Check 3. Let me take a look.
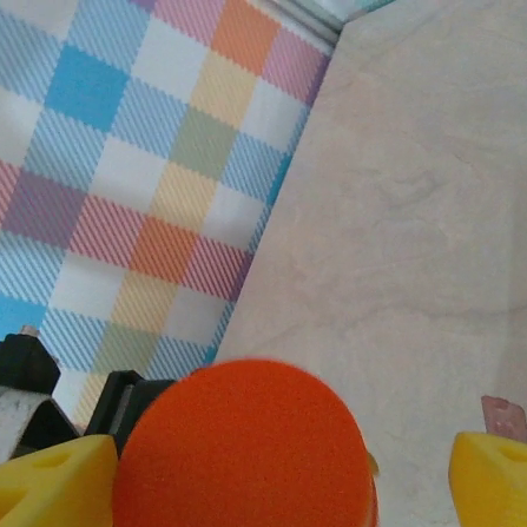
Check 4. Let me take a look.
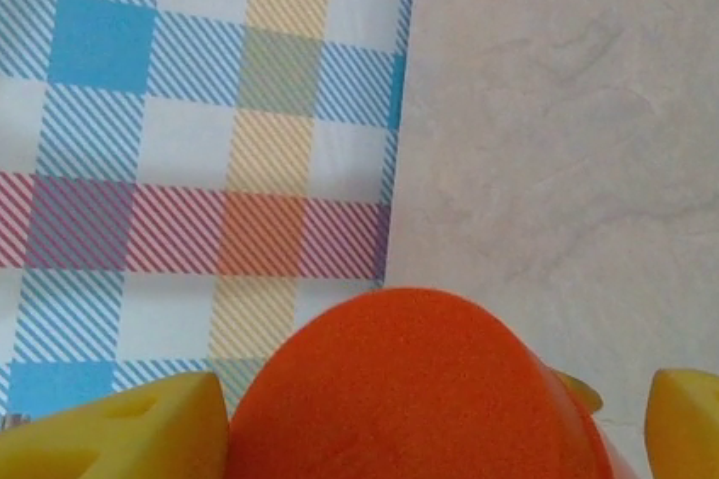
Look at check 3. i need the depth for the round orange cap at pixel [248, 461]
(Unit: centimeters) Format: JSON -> {"result_cm": 8.8}
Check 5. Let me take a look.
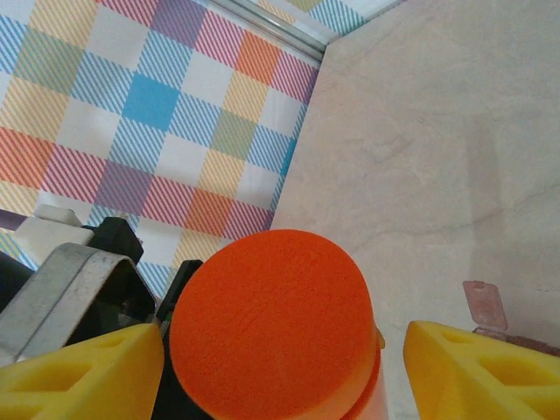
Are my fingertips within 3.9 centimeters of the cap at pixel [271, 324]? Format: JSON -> {"result": true}
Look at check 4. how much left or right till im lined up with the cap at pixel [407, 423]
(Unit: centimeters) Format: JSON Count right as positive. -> {"right_cm": -0.3}
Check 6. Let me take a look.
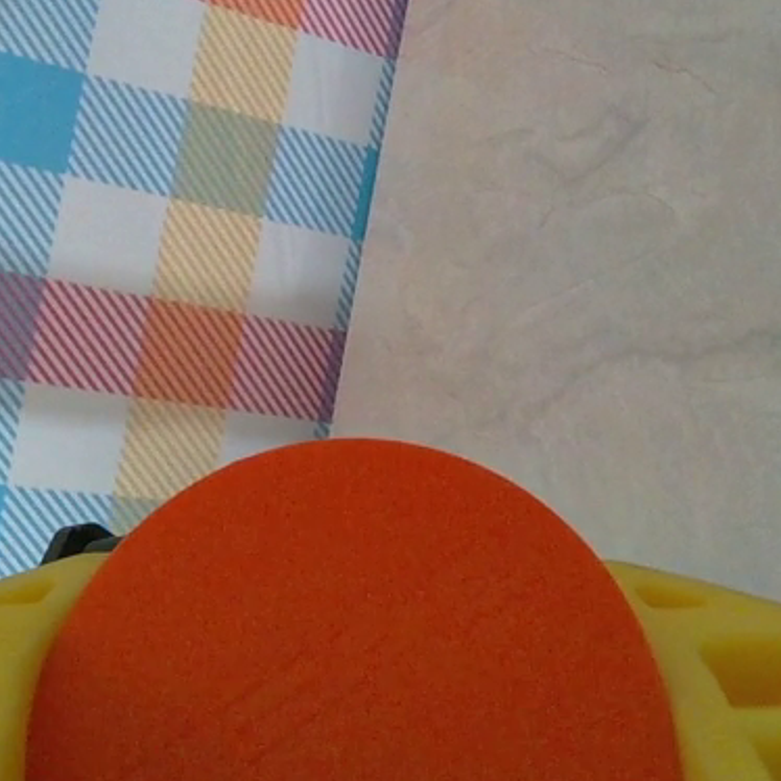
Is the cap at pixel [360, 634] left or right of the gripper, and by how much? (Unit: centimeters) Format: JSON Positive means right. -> {"right_cm": 0.2}
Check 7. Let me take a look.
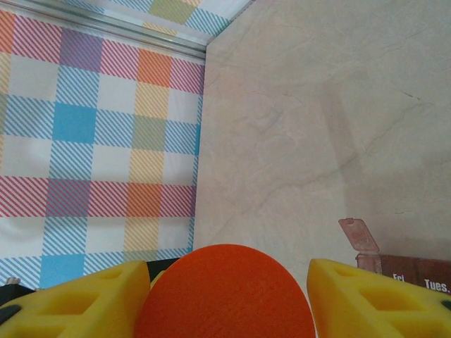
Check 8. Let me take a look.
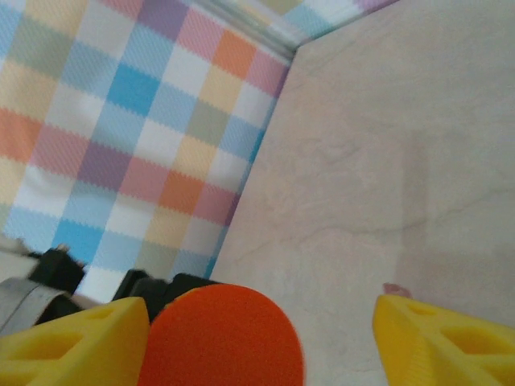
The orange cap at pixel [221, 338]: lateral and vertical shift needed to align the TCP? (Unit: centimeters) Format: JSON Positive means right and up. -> {"right_cm": -1.1, "up_cm": -1.1}
